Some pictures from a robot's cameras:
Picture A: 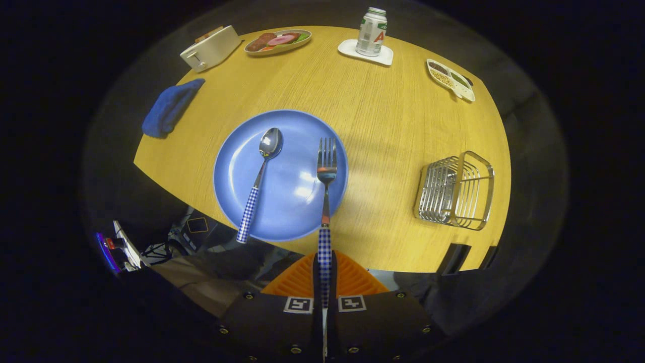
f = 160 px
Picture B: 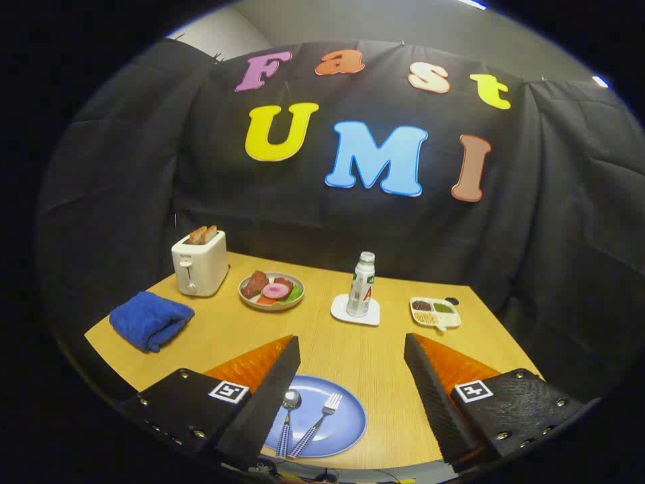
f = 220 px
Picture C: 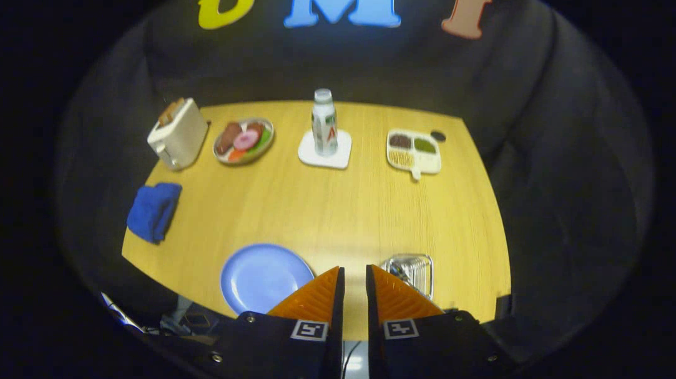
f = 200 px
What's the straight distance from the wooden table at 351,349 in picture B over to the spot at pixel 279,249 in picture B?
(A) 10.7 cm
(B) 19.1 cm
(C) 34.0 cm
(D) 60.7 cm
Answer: (D) 60.7 cm
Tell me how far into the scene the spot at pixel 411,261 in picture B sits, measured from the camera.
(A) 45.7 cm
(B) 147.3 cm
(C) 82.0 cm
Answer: (C) 82.0 cm
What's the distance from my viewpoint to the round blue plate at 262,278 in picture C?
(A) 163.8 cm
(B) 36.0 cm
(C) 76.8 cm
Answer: (B) 36.0 cm
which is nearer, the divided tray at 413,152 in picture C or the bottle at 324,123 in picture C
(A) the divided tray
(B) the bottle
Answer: (B) the bottle
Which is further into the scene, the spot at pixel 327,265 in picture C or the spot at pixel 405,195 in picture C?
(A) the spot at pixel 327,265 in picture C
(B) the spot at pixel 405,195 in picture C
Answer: (B) the spot at pixel 405,195 in picture C
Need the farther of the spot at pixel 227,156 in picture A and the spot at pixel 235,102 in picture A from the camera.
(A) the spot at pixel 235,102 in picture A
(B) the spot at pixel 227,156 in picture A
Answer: (A) the spot at pixel 235,102 in picture A
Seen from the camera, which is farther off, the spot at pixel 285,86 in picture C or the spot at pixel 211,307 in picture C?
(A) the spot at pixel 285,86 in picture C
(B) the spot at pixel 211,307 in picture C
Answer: (A) the spot at pixel 285,86 in picture C
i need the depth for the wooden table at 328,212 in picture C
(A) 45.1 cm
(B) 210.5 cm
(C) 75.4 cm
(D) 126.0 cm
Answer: (A) 45.1 cm
